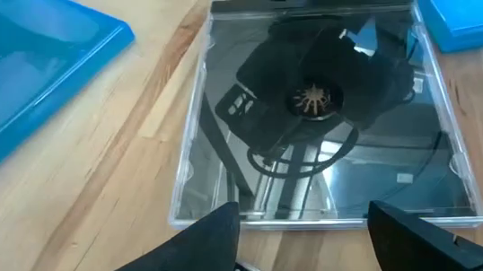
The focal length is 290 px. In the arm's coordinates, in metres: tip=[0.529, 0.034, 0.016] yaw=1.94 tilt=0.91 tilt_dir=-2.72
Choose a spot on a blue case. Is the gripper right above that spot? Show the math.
Blue case: pixel (56, 40)
Going straight down, the gripper lands at: (308, 222)
Error right in the image ≈ -0.149 m
Error up in the image ≈ 0.116 m
Image right, in the arm's axes = (cos(yaw), sin(yaw)) = (cos(1.94), sin(1.94)) = (-0.361, 0.933)
Image up, in the arm's axes = (-sin(yaw), cos(yaw)) = (-0.933, -0.361)
Move = error right × image right + error up × image up = -0.149 × (-0.361, 0.933) + 0.116 × (-0.933, -0.361) = (-0.054, -0.181) m
Goal = tip + move = (0.529, 0.034) + (-0.054, -0.181) = (0.475, -0.147) m
Distance to move = √((-0.054)² + (-0.181)²) = 0.189 m
Lined up (within 0.02 m)? 0.189 ≥ 0.02, so no
